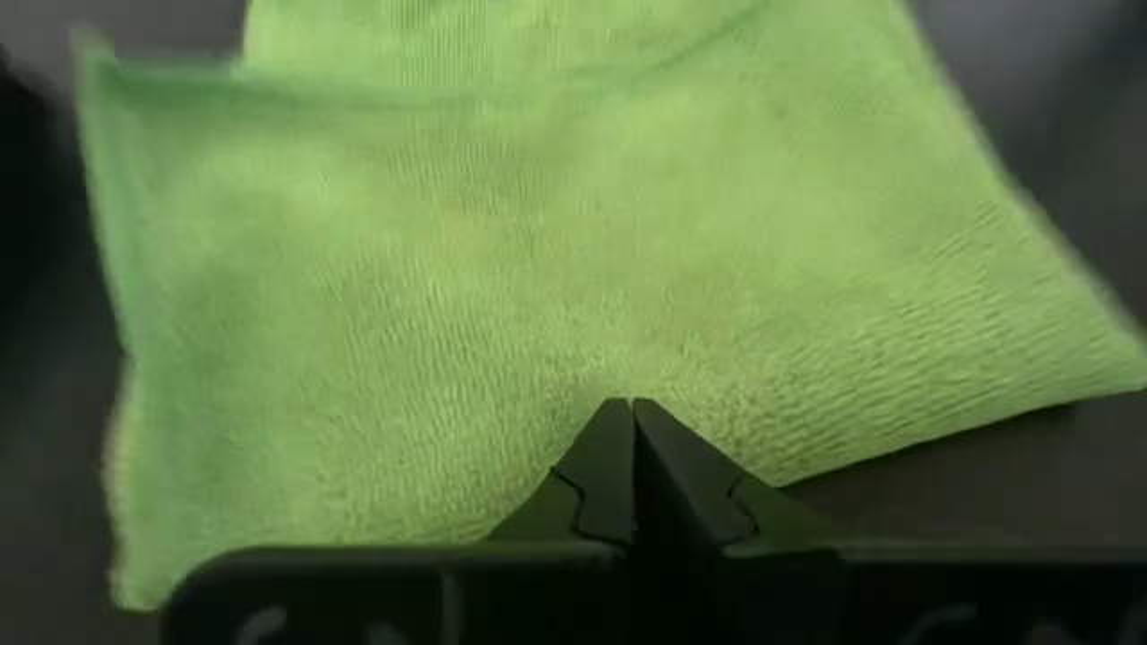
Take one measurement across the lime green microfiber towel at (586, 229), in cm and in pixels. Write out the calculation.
Actual size ≈ 22.2 cm
Opposite edges: (119, 320), (990, 151)
Apparent size = √((990 - 119)² + (320 - 151)²) = 887 px
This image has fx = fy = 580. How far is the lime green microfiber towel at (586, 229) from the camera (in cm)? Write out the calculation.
Distance = focal length × actual size / apparent size = 580 × 22.2 / 887 = 14.5 cm
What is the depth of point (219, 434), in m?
0.124
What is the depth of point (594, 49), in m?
0.170
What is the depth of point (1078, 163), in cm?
16.0
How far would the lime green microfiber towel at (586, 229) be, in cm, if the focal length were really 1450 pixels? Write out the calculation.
Distance = focal length × actual size / apparent size = 1450 × 22.2 / 887 = 36.3 cm
